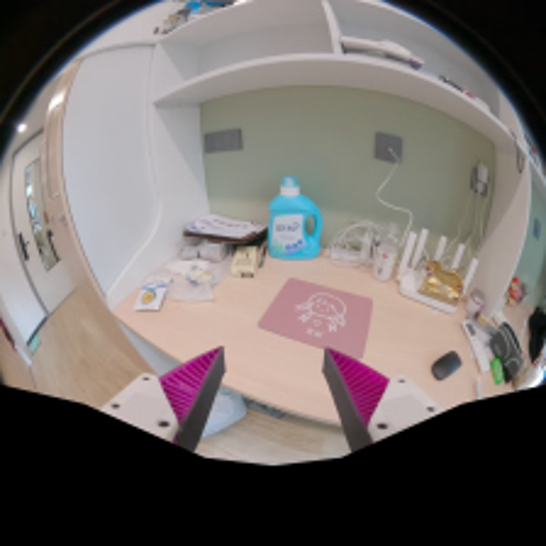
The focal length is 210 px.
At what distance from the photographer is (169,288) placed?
23.72 inches

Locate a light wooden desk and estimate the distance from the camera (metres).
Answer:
(257, 342), 0.465 metres

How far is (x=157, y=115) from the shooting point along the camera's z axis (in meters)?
0.49

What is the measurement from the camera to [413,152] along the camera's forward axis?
1.568 ft

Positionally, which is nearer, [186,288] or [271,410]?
[186,288]

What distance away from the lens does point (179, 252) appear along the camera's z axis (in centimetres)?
79.0

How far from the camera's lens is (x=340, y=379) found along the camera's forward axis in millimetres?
110

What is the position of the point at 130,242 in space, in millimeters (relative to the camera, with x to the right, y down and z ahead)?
(-468, -98, 579)

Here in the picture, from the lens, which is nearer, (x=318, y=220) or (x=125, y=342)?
(x=318, y=220)

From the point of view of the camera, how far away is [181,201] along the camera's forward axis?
743 millimetres

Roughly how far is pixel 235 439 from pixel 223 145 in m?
1.36

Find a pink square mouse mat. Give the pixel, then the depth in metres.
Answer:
[318, 308], 0.547 metres

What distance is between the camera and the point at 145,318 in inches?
20.47

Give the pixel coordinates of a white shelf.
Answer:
(269, 74)

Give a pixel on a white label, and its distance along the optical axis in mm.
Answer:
(293, 223), 659 mm

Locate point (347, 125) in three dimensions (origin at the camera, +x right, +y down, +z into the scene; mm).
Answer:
(233, -462, 523)

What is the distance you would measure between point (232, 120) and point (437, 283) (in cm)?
88.8

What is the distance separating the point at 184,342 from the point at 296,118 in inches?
29.33

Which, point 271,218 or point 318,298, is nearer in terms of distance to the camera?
point 318,298

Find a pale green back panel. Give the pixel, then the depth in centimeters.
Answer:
[342,159], 59.6 centimeters

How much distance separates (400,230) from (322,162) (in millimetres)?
356

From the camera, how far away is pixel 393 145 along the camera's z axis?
0.49 m
